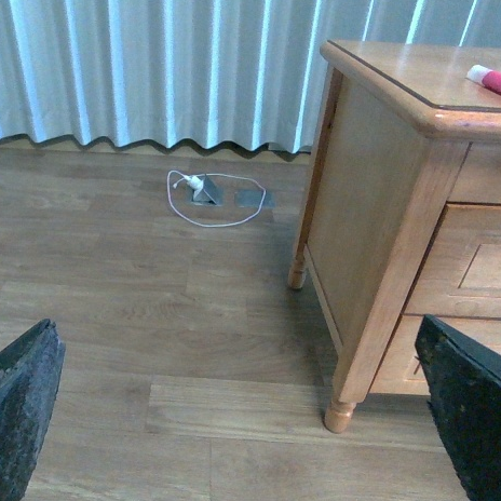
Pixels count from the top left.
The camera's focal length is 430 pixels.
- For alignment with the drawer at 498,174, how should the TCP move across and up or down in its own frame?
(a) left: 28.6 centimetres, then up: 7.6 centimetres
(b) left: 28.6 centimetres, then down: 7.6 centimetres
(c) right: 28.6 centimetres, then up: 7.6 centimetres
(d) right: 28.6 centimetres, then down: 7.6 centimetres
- (d) right: 28.6 centimetres, then down: 7.6 centimetres
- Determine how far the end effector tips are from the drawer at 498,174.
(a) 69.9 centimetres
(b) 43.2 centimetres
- (b) 43.2 centimetres
